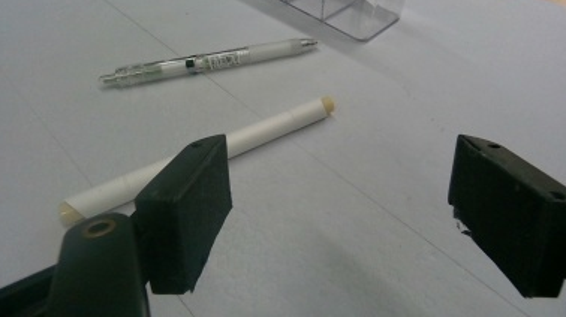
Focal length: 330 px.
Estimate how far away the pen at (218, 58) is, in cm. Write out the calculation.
Actual size ~ 14.8 cm
Opposite edges: (101, 80), (316, 41)
Apparent size = sqrt((316 - 101)**2 + (80 - 41)**2) = 219 px
Distance = focal length * actual size / apparent size = 330 * 14.8 / 219 = 22.3 cm
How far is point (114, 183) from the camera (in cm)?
15.6
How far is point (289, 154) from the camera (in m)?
0.184
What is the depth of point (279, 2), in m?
0.289
